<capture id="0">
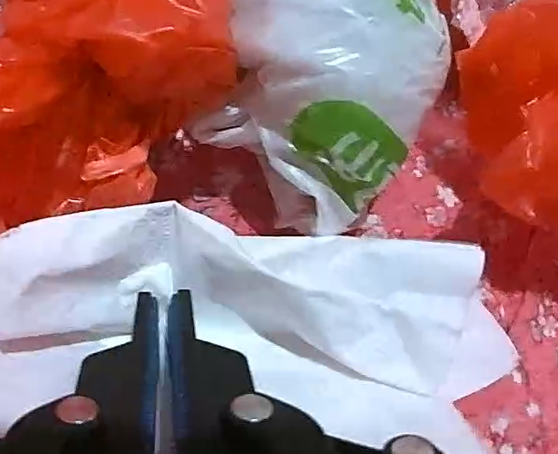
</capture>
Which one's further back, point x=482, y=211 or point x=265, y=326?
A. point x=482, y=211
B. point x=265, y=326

A

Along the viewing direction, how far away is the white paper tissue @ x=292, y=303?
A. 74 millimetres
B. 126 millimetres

B

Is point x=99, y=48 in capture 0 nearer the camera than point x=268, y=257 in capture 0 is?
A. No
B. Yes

B

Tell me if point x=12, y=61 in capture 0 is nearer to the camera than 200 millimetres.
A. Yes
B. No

A

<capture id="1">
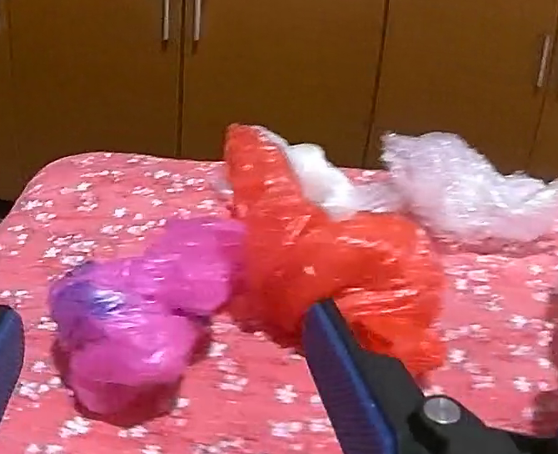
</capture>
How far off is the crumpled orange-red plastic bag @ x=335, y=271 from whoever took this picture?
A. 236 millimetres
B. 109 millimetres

A

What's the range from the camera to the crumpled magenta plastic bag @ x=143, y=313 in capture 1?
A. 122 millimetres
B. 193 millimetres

B

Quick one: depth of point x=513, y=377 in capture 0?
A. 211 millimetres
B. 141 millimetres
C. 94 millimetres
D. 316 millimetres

B

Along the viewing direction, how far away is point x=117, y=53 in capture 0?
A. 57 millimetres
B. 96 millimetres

B

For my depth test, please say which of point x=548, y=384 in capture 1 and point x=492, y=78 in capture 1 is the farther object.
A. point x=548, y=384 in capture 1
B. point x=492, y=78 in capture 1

B

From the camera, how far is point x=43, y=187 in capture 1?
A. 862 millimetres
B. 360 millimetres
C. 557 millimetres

B

